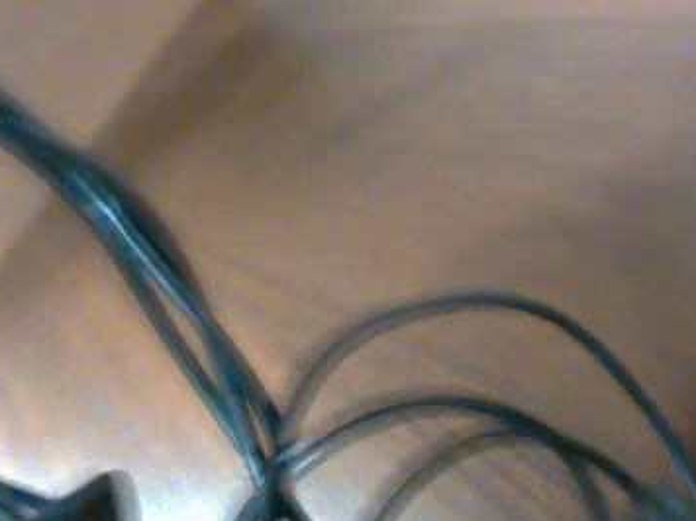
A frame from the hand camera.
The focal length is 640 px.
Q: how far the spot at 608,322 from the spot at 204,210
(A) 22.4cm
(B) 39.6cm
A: (B) 39.6cm
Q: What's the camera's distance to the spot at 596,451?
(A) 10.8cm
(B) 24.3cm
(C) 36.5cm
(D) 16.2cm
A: (B) 24.3cm
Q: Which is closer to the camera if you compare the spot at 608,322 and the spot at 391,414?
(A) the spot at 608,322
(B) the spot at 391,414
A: (A) the spot at 608,322
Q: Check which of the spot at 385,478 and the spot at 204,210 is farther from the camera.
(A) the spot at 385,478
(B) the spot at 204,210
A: (B) the spot at 204,210
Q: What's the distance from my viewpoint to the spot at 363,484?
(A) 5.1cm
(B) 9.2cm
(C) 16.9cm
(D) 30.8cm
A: (D) 30.8cm
